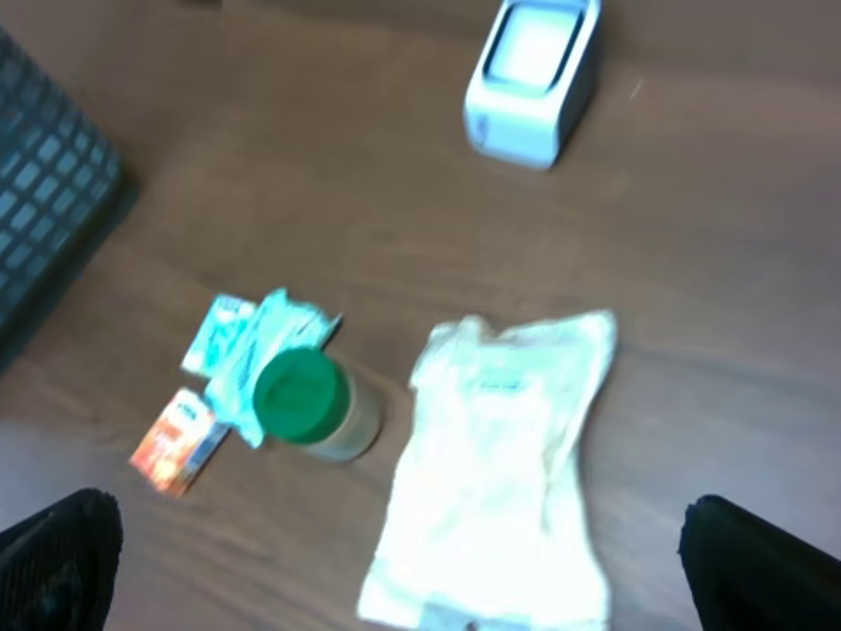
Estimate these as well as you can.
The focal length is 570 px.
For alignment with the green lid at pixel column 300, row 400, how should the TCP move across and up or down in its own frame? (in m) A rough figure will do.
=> left: 0.08m, then down: 0.14m
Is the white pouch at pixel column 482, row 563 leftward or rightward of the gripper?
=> right
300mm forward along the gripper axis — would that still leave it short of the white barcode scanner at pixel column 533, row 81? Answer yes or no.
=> yes
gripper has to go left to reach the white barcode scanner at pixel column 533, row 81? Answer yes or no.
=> no
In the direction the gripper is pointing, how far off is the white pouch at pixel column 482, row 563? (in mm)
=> 192mm
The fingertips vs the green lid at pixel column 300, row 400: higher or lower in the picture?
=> lower
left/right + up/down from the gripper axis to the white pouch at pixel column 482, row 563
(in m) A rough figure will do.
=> right: 0.04m, then down: 0.23m
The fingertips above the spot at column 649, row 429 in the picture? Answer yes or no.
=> no
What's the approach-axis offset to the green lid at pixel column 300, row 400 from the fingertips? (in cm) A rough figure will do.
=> 26cm
